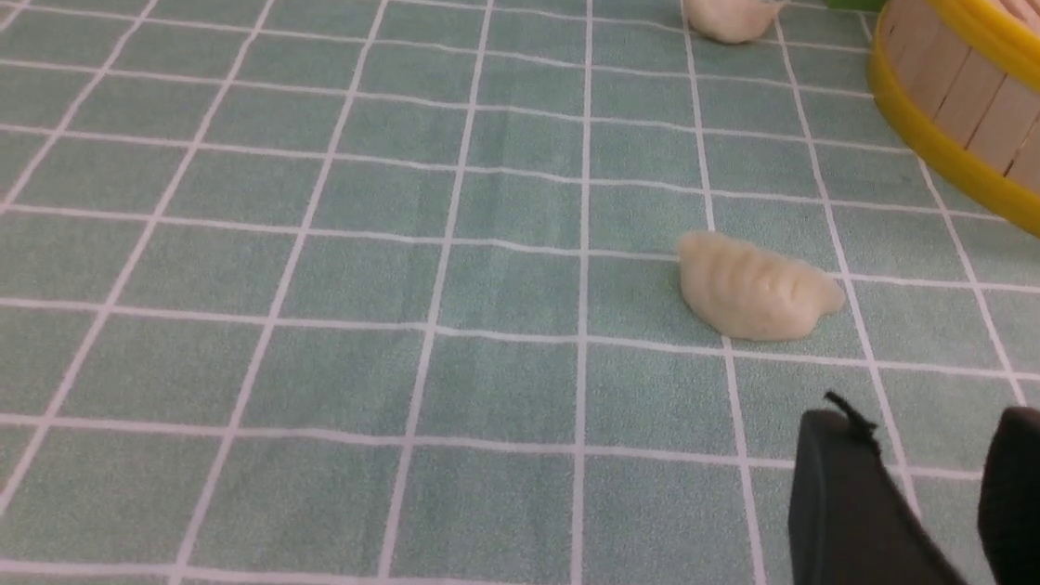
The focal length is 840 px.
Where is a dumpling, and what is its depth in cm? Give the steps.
Location: (761, 295)
Edges: (680, 270), (820, 316)
Span in the image = √((820 − 680)² + (316 − 270)²) = 147 px
Physical span ≈ 4.9 cm
Depth = focal length × physical span ÷ span in the image = 840 × 4.9 ÷ 147 = 28.0 cm
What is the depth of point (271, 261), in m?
0.274
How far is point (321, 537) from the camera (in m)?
0.212
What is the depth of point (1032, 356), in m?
0.286
